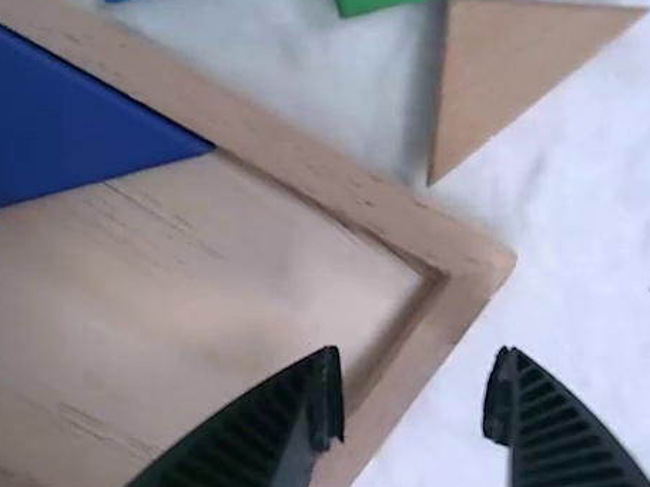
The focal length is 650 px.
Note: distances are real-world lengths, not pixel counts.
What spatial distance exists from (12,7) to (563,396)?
12.2 cm

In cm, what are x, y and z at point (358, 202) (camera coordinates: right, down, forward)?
(0.7, -0.8, 12.7)

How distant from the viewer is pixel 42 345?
0.154 metres

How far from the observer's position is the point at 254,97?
0.429ft

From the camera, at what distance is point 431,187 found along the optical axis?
134 millimetres

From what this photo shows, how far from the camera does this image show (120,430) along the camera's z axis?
16.0 cm

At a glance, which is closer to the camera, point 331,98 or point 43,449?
point 331,98

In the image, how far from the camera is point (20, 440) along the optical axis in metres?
0.164

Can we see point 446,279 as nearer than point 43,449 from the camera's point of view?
Yes

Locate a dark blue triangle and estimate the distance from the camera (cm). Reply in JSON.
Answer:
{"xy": [29, 143], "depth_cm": 13.4}

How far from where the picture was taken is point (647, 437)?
0.150m

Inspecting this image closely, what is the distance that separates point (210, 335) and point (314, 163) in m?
0.050

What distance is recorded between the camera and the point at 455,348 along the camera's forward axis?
0.136m

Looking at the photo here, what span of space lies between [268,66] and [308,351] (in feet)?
0.210

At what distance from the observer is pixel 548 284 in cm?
14.1

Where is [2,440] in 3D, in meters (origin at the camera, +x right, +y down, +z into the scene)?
(-0.081, 0.050, 0.164)

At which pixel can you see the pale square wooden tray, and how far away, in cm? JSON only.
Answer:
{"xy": [141, 321], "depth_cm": 15.0}
